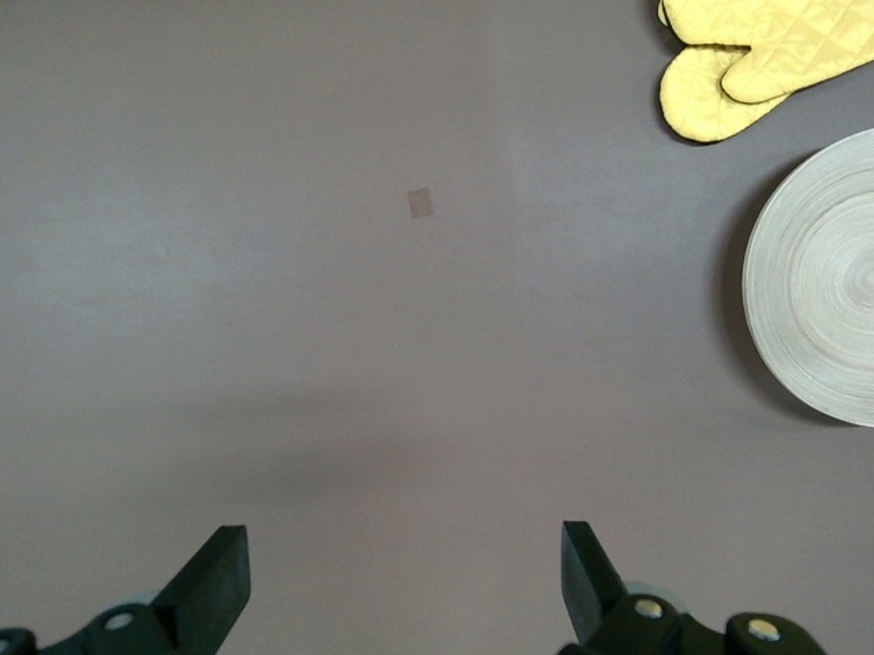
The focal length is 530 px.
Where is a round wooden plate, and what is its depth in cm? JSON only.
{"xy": [820, 288], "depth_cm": 54.4}
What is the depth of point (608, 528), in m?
0.593
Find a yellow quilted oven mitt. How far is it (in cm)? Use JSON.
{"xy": [750, 56], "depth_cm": 52.1}
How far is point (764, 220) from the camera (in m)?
0.518
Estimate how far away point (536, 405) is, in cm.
58.5
